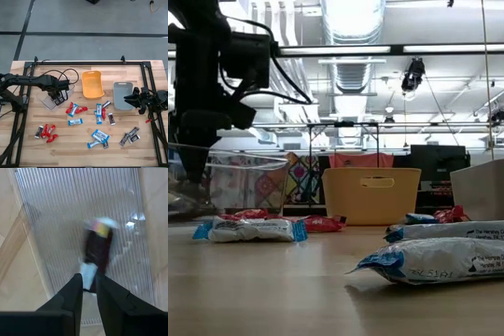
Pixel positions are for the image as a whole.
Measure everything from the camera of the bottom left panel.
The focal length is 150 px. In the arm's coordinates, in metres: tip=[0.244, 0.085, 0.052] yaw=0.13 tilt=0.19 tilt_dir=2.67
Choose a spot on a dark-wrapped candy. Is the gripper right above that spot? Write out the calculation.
Dark-wrapped candy: at (98, 247)
Going straight down, the gripper lands at: (93, 259)
Error right in the image ≈ 0.005 m
Error up in the image ≈ 0.013 m
Image right, in the arm's axes = (cos(yaw), sin(yaw)) = (cos(0.13), sin(0.13)) = (0.992, 0.130)
Image up, in the arm's axes = (-sin(yaw), cos(yaw)) = (-0.130, 0.992)
Move = error right × image right + error up × image up = 0.005 × (0.992, 0.130) + 0.013 × (-0.130, 0.992) = (0.003, 0.014) m
Goal = tip + move = (0.244, 0.085) + (0.003, 0.014) = (0.247, 0.099) m
Distance to move = √(0.003² + 0.014²) = 0.014 m
Lined up (within 0.02 m)? 0.014 < 0.02, so yes
